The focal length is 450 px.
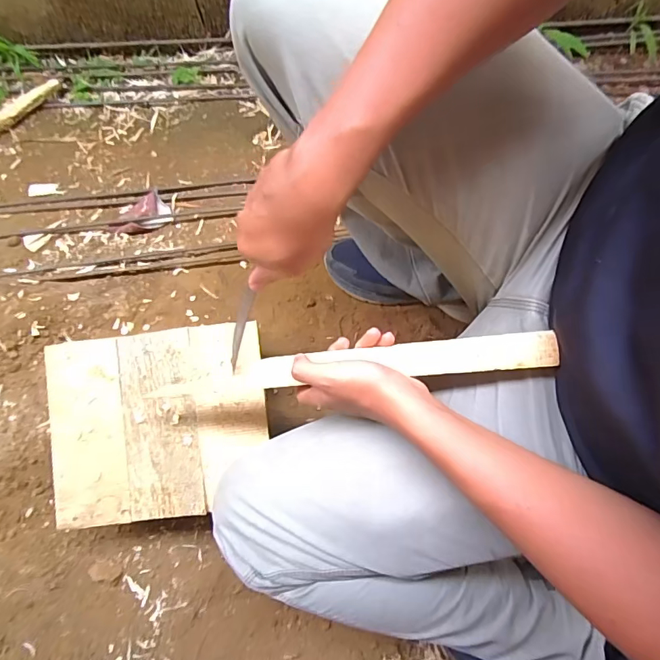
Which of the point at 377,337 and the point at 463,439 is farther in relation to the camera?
the point at 377,337

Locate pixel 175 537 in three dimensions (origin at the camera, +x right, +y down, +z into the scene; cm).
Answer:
(-22.9, 30.8, 66.4)

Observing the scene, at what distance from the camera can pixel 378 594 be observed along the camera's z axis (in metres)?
0.45

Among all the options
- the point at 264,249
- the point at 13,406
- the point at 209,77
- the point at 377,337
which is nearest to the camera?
the point at 264,249

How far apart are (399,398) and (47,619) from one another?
659mm

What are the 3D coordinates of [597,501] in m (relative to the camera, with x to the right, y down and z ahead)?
(0.180, 0.115, 0.301)

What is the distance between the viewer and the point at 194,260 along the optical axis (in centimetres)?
76.2

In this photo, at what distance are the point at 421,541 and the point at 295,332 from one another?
38.4 centimetres

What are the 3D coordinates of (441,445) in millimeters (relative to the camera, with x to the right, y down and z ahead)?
(86, 89, 346)

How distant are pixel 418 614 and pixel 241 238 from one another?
0.40 metres

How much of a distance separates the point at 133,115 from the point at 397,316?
66.4 centimetres

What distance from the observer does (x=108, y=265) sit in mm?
763

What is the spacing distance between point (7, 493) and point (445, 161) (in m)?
0.73

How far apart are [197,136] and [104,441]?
0.59 metres

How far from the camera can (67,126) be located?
89.6 cm

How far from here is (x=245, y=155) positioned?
0.84 m

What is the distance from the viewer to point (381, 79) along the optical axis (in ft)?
0.90

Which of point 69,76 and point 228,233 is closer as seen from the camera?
point 228,233

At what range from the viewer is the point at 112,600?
2.165 feet

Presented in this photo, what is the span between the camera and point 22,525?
648mm

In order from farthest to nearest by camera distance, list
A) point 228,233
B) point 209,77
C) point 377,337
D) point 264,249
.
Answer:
point 209,77, point 228,233, point 377,337, point 264,249

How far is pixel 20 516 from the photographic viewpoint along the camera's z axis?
64.8 cm

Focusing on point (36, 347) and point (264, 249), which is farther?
point (36, 347)
